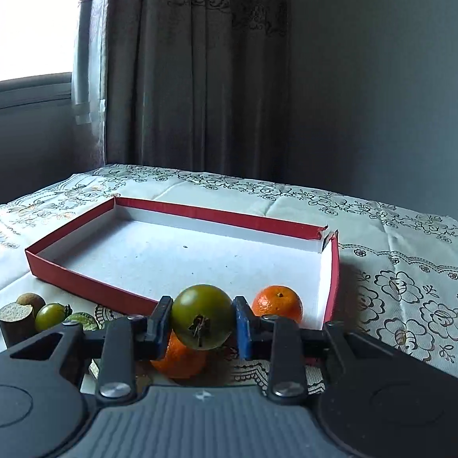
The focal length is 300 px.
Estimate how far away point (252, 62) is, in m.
1.057
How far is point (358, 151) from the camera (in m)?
1.049
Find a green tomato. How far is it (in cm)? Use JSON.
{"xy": [203, 315], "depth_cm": 11.7}
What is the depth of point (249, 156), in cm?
122.0
